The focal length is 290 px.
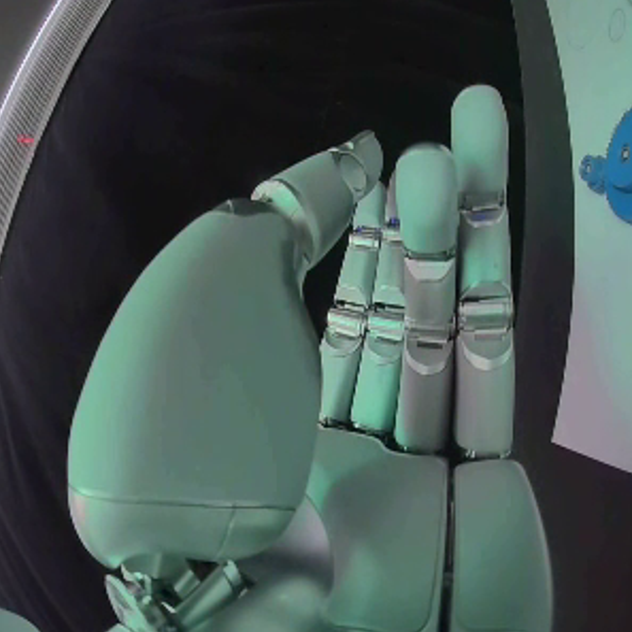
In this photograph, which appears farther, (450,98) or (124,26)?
(124,26)

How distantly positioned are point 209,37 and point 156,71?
192 mm

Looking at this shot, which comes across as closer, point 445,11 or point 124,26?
point 445,11

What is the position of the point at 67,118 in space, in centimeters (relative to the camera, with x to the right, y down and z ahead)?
(-94.2, -56.5, 72.6)

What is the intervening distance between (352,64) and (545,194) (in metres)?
0.512

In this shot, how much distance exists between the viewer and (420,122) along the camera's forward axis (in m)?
0.540

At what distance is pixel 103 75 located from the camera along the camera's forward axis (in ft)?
2.325

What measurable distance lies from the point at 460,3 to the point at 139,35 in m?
1.050

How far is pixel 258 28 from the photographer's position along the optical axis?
0.614m

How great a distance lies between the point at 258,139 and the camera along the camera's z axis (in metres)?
0.595

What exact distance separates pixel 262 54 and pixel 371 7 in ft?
1.008

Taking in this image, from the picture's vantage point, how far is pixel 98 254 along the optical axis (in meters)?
0.658

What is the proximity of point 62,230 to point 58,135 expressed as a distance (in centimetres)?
36.6

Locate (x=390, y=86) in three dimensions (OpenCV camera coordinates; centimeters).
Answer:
(17.5, -40.4, 55.3)

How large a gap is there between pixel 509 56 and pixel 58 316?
4.552 feet

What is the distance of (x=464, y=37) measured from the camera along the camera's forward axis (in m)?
0.526

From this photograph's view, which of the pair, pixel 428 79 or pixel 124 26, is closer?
pixel 428 79

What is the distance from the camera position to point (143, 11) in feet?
2.304

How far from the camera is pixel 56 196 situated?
0.702 metres

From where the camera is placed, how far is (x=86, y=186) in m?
0.680

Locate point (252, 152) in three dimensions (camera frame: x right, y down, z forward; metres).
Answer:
(-0.142, -0.293, 0.596)
